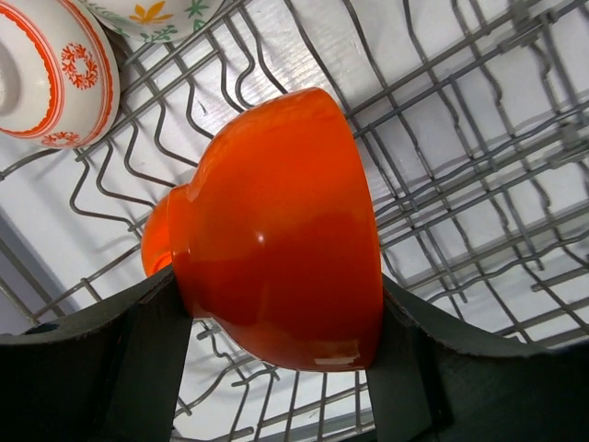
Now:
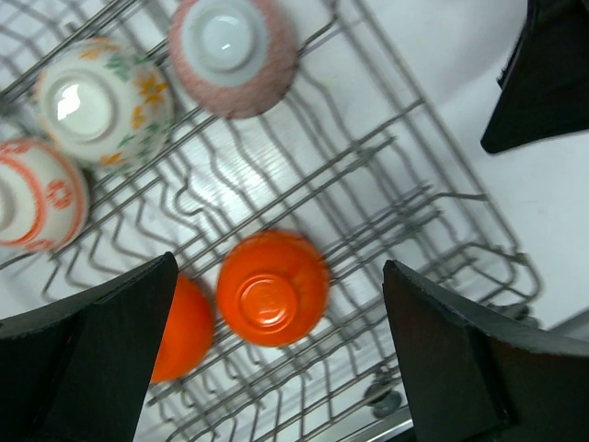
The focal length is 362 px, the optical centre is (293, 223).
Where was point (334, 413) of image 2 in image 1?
hidden
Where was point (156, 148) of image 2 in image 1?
[213, 3]
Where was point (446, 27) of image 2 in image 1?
out of view
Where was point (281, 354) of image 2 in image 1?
hidden
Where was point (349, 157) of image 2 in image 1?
[505, 28]
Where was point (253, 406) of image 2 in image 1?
hidden
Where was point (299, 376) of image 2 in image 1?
hidden
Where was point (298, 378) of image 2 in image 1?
hidden
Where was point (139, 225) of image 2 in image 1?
[189, 118]
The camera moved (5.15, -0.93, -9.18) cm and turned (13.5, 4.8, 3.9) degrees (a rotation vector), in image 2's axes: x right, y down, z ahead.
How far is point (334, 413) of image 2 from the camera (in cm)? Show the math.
Same point in image 1: hidden, so can't triangulate
Estimated depth ≈ 38.2 cm
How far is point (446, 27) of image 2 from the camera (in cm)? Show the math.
Same point in image 1: out of view, so can't triangulate
Estimated depth ≈ 33.0 cm
